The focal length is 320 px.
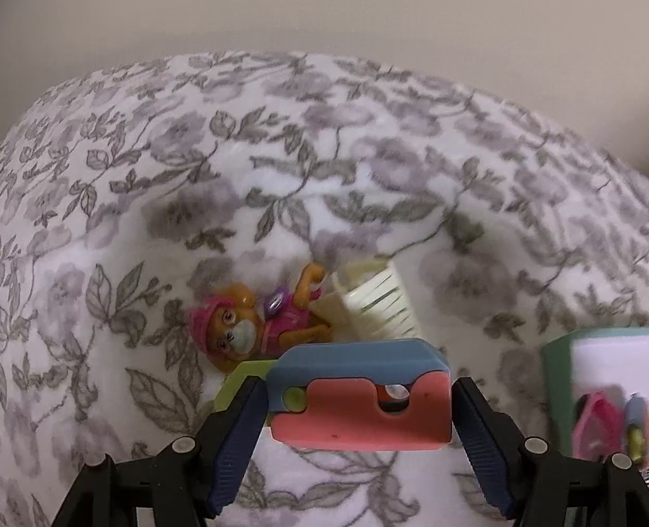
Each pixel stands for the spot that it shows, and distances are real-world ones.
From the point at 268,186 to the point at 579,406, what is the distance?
27.9cm

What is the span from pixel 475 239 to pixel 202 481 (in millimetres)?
228

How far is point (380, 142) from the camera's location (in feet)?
0.889

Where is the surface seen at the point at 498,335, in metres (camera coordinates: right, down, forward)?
(0.116, 0.046, 0.188)

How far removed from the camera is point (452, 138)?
282 millimetres

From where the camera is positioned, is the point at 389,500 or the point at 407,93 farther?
the point at 407,93

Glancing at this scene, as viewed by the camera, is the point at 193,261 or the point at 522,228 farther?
the point at 522,228

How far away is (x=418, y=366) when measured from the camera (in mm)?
103

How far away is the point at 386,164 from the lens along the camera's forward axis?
246 millimetres

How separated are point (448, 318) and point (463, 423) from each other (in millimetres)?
108

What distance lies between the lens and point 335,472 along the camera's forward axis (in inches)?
5.87

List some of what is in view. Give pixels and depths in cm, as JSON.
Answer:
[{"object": "tray", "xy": [557, 359], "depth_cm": 16.3}]

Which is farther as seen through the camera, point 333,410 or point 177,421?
point 177,421

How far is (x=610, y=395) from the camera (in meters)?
0.160

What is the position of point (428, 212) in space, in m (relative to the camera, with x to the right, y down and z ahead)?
(0.077, -0.039, 0.229)

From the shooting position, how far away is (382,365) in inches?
4.15

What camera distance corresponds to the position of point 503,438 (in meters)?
0.068
